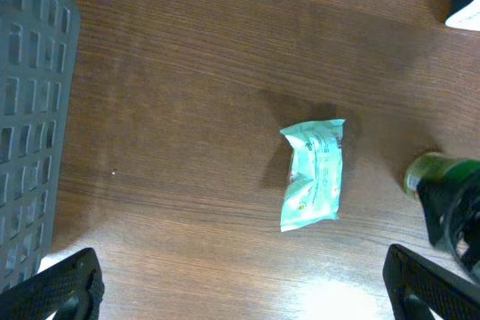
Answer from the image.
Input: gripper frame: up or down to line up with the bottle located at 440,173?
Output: down
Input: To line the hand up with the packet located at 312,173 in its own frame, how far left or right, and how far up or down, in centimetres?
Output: right by 7.2, down by 7.5
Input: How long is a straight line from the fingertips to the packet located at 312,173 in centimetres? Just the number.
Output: 22.3
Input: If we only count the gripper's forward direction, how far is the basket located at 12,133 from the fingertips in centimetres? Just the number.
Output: 14.6
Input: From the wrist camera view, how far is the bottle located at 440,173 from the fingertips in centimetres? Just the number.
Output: 27.4
